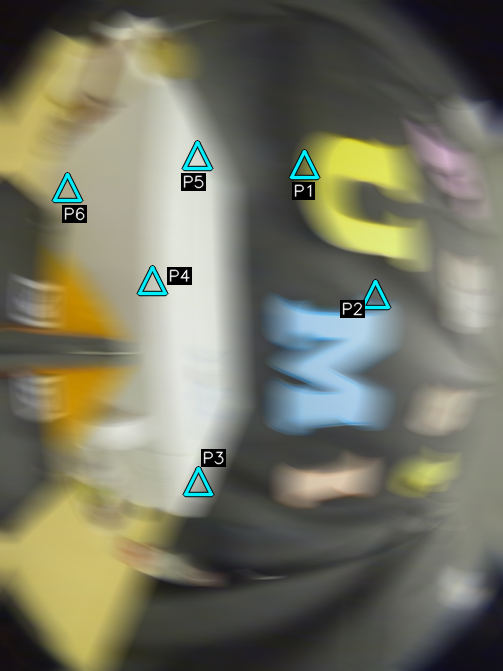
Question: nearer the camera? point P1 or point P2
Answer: point P1

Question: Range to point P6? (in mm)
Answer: 161

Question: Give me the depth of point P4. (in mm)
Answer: 165

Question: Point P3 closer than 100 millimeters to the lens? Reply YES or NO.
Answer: NO

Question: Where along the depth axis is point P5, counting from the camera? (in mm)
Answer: 236

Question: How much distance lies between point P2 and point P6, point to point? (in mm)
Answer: 701

